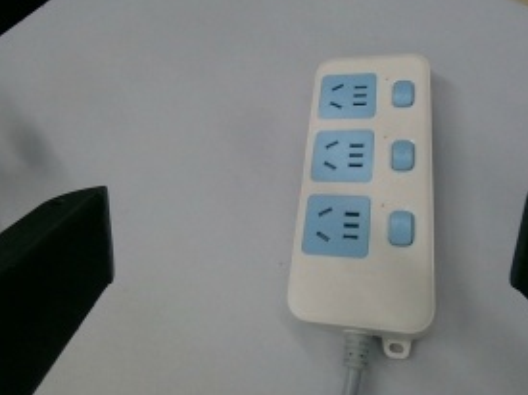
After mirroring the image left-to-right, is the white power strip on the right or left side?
left
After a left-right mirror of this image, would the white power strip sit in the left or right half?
left
